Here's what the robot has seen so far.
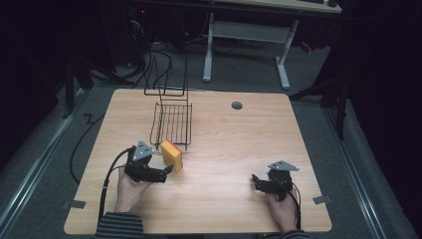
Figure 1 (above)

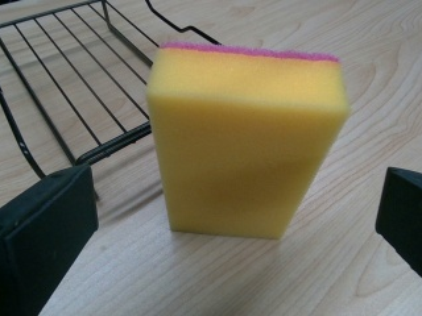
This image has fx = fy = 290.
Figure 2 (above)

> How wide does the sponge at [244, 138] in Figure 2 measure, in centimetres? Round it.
7 centimeters
